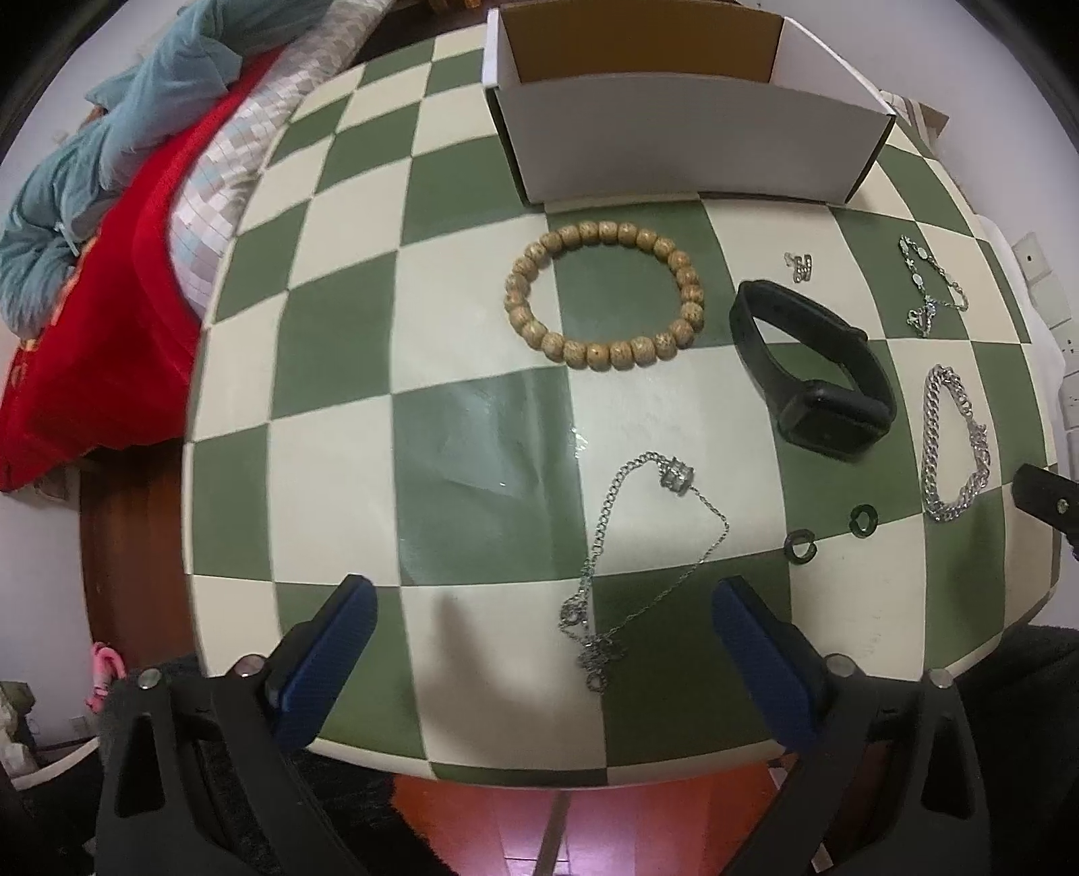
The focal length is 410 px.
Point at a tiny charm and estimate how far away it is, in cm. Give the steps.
Position in the image: (601, 649)
Edges: (566, 636), (692, 477)
Apparent size = √((692 - 566)² + (636 - 477)²) = 203 px
Physical size ≈ 7.4 cm
Distance = focal length · physical size / apparent size = 410 · 7.4 / 203 = 14.9 cm
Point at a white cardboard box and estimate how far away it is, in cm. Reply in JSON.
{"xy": [672, 132], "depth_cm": 12.6}
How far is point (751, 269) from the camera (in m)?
0.153
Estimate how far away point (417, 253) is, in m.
0.179
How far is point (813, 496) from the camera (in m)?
0.135
